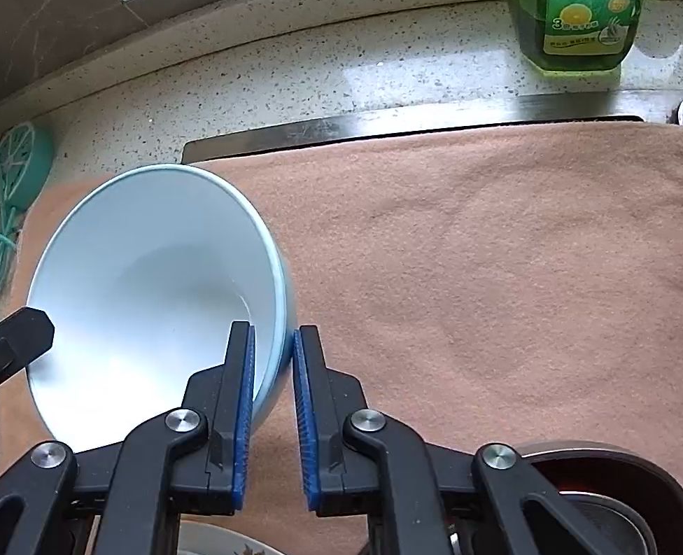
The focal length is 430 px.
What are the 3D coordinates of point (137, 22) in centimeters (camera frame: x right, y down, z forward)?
(-17.9, -23.1, 30.9)

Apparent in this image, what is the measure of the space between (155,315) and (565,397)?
0.192 meters

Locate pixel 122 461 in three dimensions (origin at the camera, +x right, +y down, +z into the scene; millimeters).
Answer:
(-37, 34, 64)

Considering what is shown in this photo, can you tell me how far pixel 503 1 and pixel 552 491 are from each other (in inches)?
13.18

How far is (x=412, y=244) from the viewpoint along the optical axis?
22.5 cm

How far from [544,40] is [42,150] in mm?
492

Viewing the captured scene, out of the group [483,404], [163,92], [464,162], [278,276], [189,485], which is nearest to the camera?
[189,485]

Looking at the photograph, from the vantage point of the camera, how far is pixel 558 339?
0.192m

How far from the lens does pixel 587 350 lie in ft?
0.611

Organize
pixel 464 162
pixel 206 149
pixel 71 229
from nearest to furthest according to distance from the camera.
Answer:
pixel 71 229 < pixel 464 162 < pixel 206 149

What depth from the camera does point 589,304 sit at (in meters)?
0.190

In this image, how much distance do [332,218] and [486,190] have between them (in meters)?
0.088

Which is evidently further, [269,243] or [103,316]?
[103,316]

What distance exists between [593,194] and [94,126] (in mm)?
451

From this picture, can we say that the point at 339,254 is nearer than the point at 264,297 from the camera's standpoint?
No

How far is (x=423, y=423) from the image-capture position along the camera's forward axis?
20.2cm

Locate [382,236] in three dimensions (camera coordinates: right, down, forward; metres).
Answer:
(0.022, -0.022, 0.231)

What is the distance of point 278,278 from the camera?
0.395ft

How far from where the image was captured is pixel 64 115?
406 millimetres

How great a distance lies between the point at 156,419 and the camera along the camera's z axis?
0.252 ft

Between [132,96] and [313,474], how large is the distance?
0.420 m

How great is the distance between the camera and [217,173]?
0.275 m

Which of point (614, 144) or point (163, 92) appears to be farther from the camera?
point (163, 92)
